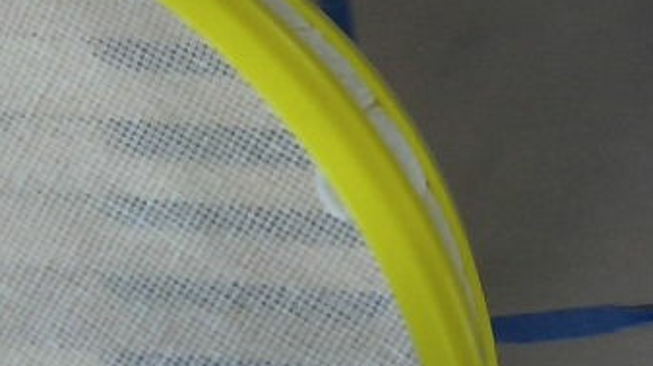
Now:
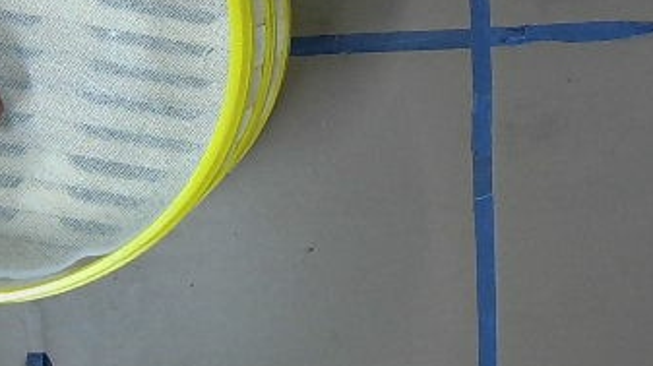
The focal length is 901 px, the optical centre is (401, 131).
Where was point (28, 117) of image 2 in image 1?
out of view
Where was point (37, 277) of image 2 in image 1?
out of view
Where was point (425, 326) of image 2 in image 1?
out of view
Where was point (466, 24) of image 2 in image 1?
hidden
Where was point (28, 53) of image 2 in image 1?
out of view
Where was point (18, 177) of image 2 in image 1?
out of view
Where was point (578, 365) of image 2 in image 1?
out of view
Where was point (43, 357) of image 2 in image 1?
out of view
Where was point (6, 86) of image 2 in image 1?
out of view
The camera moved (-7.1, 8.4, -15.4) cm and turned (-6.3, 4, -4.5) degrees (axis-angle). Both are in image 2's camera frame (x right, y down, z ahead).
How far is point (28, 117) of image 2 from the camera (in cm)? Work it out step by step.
Match in image 1: out of view, so can't triangulate
Estimated depth ≈ 37.9 cm
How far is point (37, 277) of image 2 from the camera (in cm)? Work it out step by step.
Match in image 1: out of view, so can't triangulate
Estimated depth ≈ 38.0 cm
